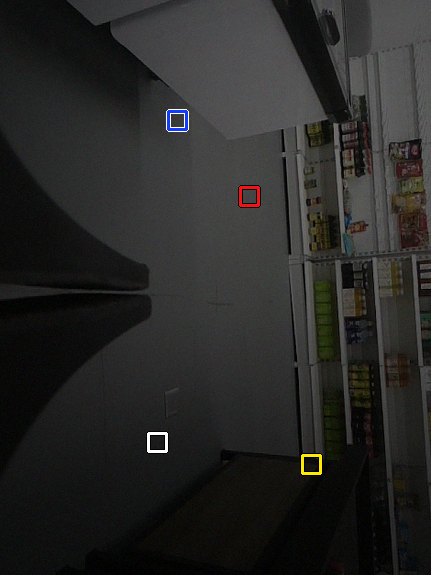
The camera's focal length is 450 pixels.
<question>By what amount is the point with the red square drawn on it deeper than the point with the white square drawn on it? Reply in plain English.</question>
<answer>The gap is 1.23 meters.</answer>
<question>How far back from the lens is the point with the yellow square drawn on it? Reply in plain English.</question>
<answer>About 2.16 meters.</answer>
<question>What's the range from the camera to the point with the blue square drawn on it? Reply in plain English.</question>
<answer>The point with the blue square drawn on it sits about 2.24 meters away.</answer>
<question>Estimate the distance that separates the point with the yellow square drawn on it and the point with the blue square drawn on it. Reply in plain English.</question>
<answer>1.78 meters</answer>
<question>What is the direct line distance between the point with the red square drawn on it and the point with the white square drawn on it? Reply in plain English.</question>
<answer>Roughly 1.82 meters.</answer>
